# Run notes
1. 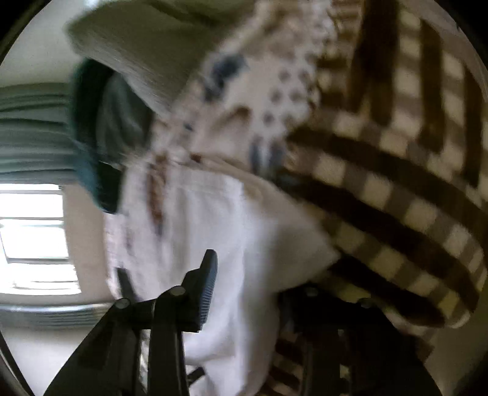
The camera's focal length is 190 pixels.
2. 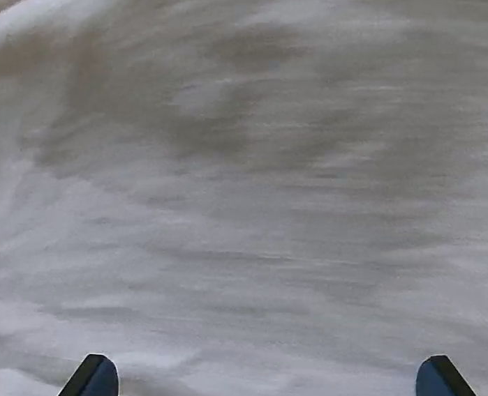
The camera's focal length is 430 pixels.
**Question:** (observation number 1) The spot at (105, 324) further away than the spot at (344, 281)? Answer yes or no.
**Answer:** no

